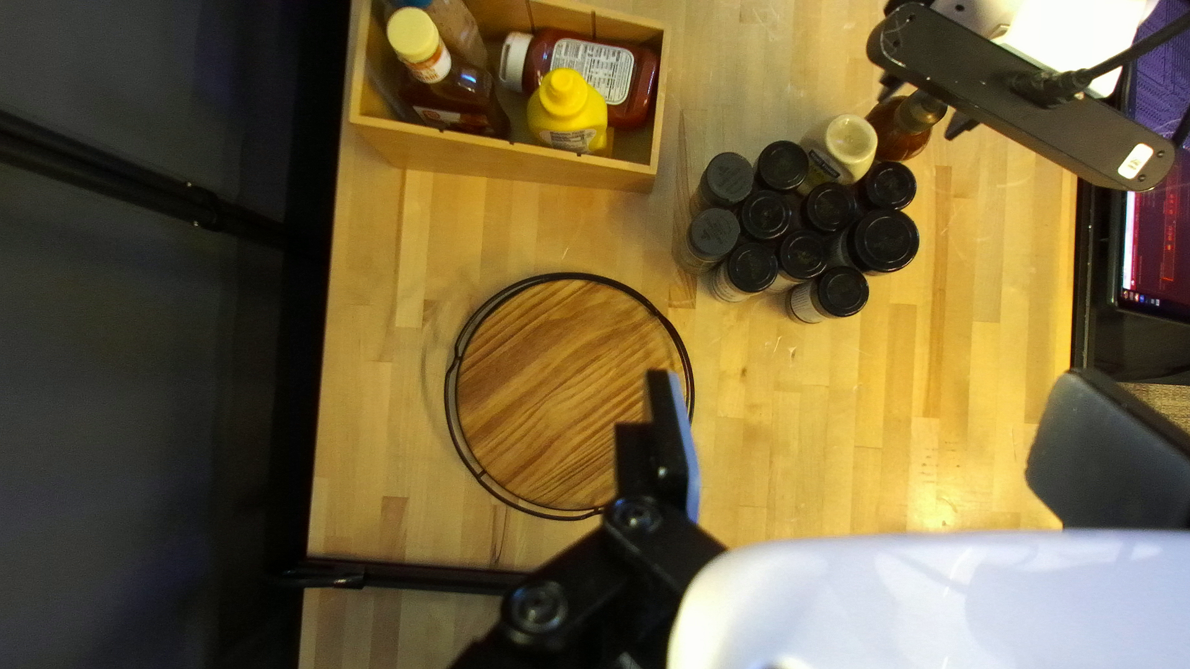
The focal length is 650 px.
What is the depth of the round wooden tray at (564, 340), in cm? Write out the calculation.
True size ~ 24.5 cm
Edges: (475, 476), (645, 298)
Size in the image = sqrt((645 - 475)**2 + (476 - 298)**2) = 246 px
Distance = focal length * true size / size in the image = 650 * 24.5 / 246 = 64.7 cm
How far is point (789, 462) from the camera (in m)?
0.666
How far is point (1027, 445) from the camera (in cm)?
66.5
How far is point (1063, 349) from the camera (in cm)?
66.6
